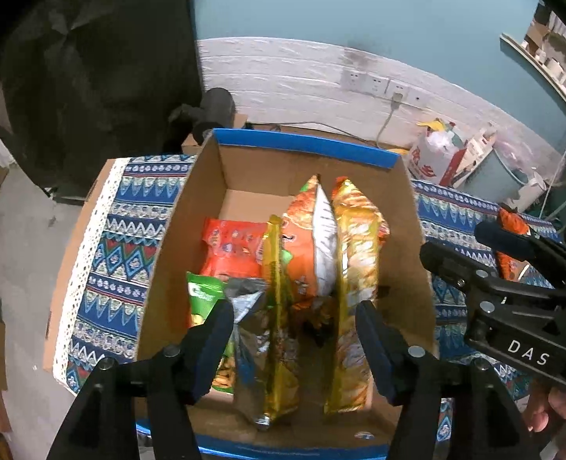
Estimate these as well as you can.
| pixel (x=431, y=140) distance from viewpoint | 26 inches |
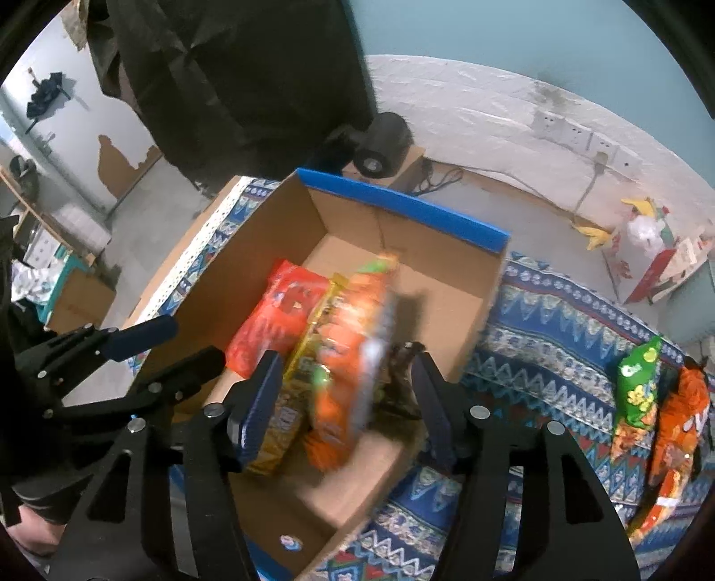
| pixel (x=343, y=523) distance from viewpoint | 8 inches |
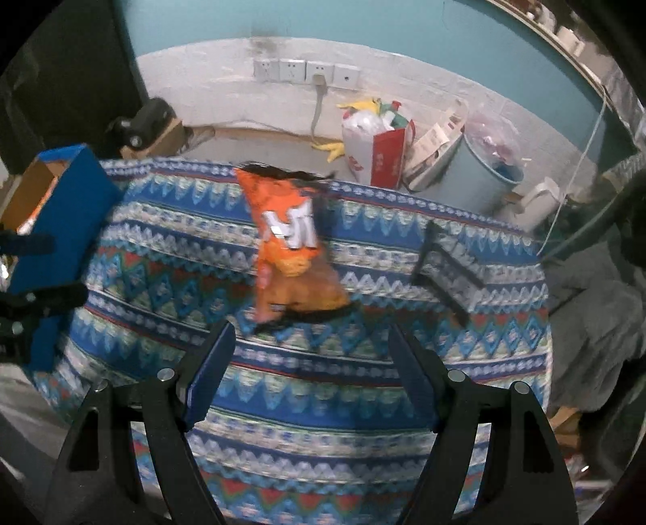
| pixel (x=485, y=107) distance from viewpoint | 19 inches |
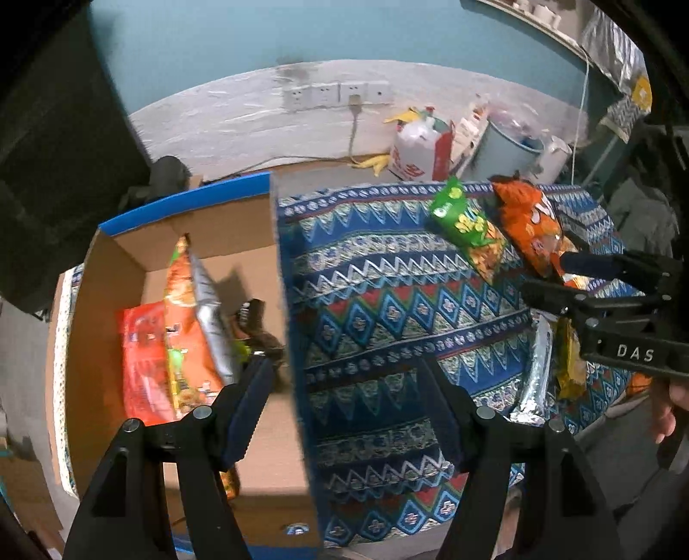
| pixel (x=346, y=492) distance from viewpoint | 8 inches |
